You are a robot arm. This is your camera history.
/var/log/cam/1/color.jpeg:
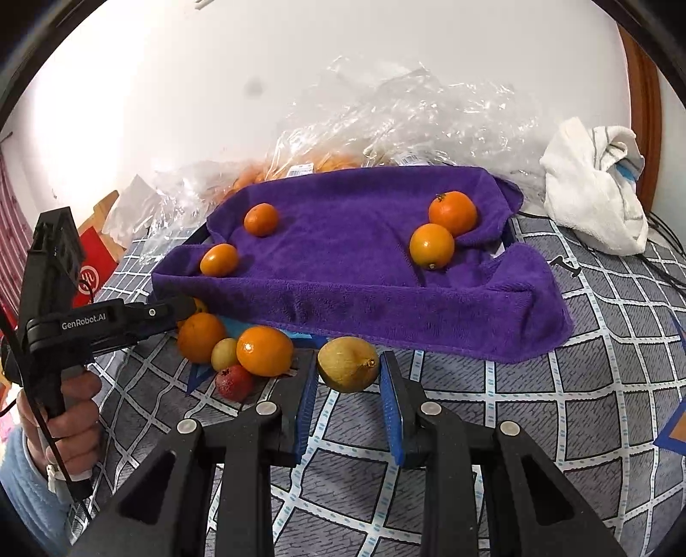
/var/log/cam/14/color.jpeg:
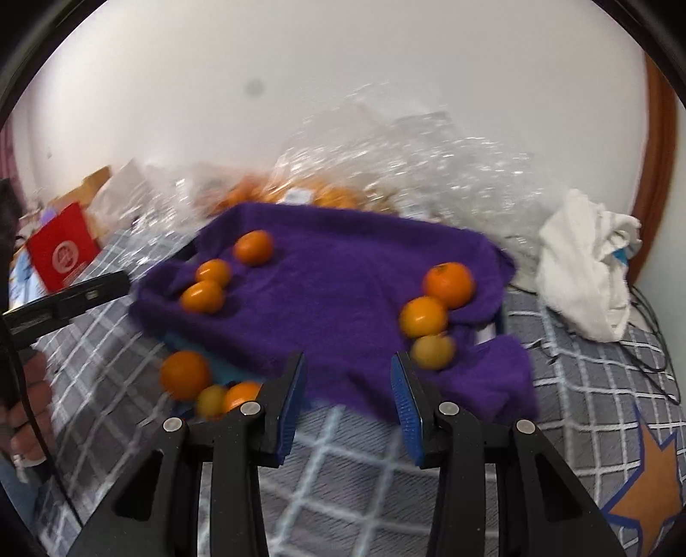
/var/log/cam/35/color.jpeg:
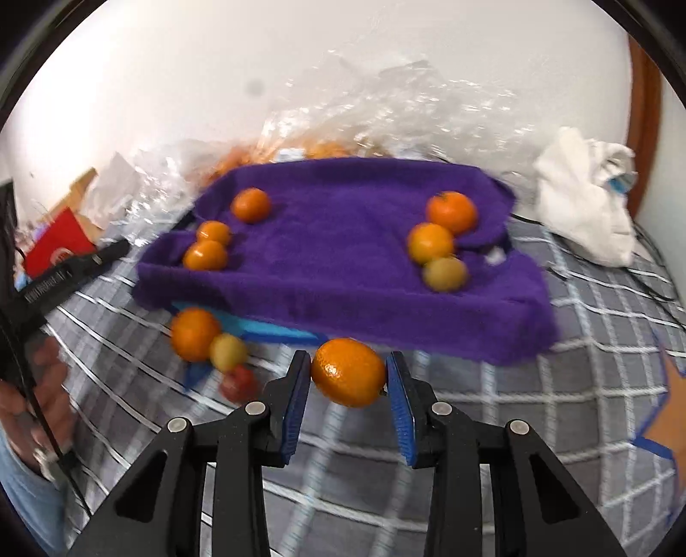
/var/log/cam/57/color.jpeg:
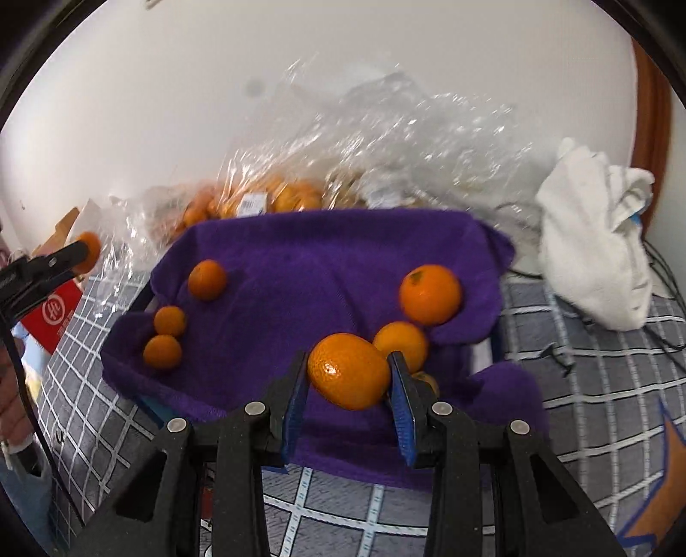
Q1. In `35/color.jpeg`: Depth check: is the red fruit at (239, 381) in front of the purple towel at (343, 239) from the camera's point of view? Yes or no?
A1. yes

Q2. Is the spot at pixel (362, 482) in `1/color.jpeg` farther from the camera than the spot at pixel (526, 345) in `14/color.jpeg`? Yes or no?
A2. no

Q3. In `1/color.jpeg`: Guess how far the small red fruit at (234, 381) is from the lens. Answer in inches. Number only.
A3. 5.5

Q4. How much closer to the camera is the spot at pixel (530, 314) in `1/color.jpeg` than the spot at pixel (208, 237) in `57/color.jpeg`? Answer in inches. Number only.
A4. 6.8

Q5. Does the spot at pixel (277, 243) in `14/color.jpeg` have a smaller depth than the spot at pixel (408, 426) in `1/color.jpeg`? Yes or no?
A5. no

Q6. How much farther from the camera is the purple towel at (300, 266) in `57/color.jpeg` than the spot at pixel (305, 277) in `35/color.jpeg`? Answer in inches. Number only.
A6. 1.8

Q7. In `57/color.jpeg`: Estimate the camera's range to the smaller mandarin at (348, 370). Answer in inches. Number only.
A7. 4.0

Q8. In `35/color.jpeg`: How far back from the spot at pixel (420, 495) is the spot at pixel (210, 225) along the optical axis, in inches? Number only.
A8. 5.3

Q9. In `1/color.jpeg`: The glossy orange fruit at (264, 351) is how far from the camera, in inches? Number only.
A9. 5.7

